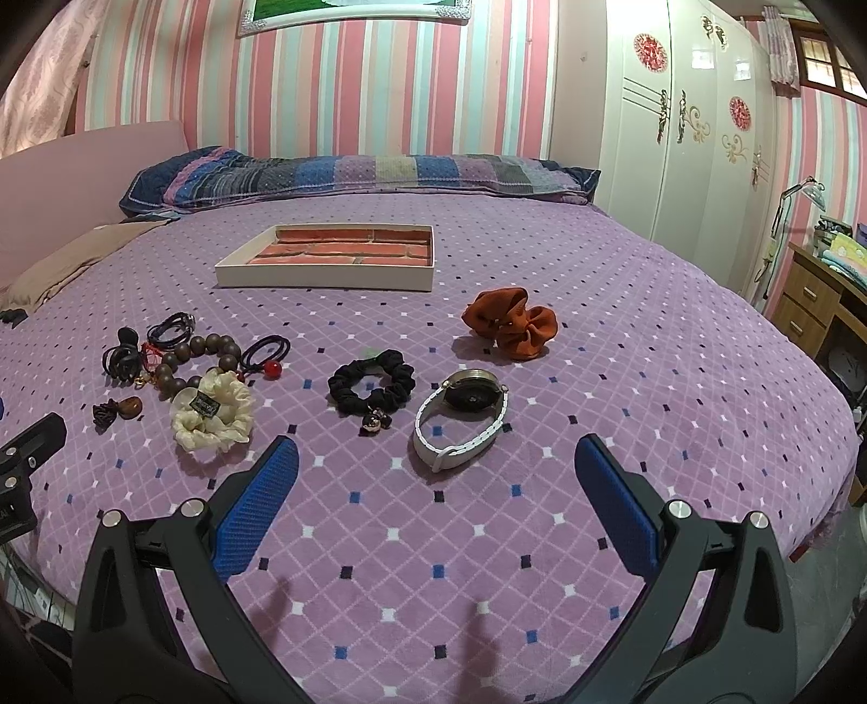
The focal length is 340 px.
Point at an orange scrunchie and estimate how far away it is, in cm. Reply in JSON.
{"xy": [512, 323], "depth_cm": 28.9}
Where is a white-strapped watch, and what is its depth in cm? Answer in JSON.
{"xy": [464, 420], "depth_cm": 24.6}
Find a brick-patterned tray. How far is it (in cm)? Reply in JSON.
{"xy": [325, 282], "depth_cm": 43.3}
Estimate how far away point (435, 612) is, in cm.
13.9
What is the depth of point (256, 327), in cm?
33.7
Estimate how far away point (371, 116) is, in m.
1.526
